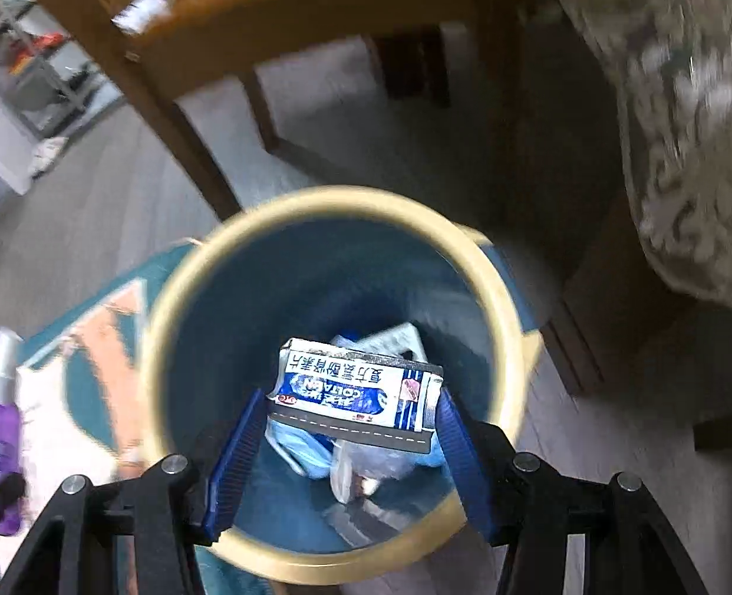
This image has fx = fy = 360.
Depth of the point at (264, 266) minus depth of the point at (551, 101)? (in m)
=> Around -0.338 m
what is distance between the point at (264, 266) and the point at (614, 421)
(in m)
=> Around 0.451 m
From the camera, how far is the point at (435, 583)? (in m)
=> Around 0.331 m
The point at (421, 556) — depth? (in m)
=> Around 0.148 m
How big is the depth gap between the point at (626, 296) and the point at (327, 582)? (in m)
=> Around 0.087 m
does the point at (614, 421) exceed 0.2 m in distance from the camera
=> Yes
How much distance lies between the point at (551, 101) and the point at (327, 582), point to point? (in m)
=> Around 0.871 m
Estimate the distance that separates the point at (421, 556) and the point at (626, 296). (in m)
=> Around 0.239 m
